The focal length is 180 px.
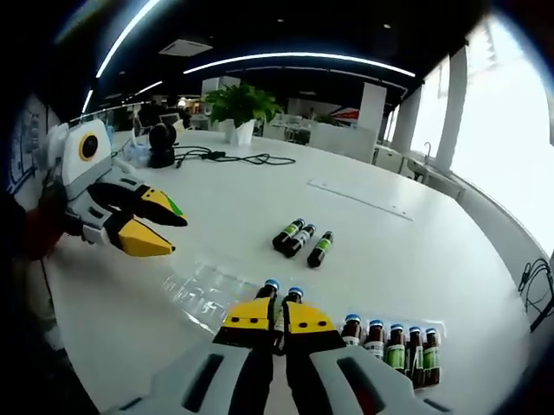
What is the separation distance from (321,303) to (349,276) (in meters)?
0.059

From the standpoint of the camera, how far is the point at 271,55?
3370 millimetres

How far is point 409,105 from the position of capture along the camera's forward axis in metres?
3.401

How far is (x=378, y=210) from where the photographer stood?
395 millimetres

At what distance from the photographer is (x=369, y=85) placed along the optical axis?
3.909m

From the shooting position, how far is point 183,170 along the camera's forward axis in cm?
46.0

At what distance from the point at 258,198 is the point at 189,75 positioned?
7.065 meters

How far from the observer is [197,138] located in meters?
0.923

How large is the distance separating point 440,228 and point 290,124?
183.15 inches

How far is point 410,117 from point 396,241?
4.850 meters

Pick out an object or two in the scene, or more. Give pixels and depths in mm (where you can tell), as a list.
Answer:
- table (389, 242): 285 mm
- clear box (440, 333)
- blue-capped bottle (273, 290)
- empty clear tray (203, 290)

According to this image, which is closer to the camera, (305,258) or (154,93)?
(305,258)

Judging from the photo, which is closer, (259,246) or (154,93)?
(259,246)

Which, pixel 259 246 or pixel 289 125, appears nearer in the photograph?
pixel 259 246

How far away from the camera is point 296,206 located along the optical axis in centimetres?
35.8

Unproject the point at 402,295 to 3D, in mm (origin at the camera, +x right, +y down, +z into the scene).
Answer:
(153, 109, 183)

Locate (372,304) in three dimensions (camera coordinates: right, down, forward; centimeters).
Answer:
(10.1, 10.7, 17.2)

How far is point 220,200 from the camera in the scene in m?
0.338
